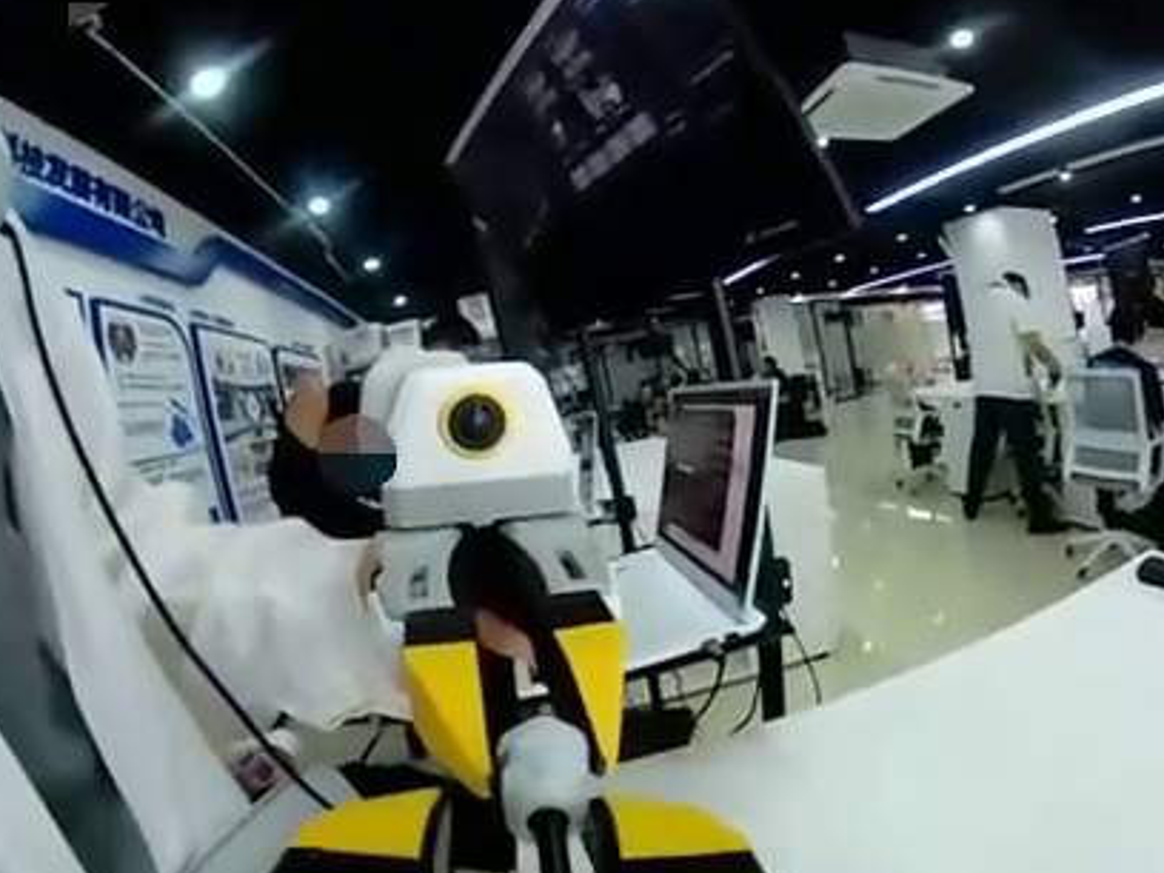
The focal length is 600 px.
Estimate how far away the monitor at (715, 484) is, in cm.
70.0
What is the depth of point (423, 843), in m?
0.088
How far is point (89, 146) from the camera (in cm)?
149.9
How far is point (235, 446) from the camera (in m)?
2.530
